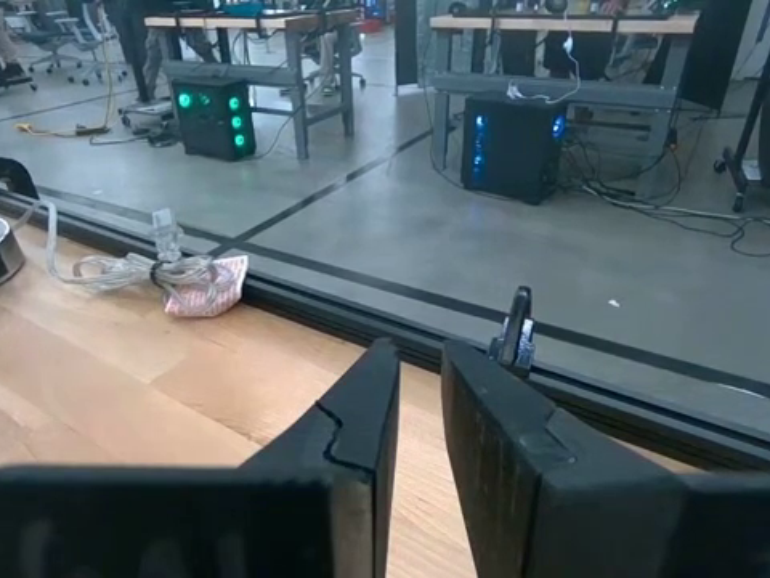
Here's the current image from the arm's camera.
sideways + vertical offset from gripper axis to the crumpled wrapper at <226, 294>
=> 12.0 cm left, 8.5 cm down
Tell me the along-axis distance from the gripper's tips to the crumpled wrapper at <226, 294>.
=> about 27.1 cm
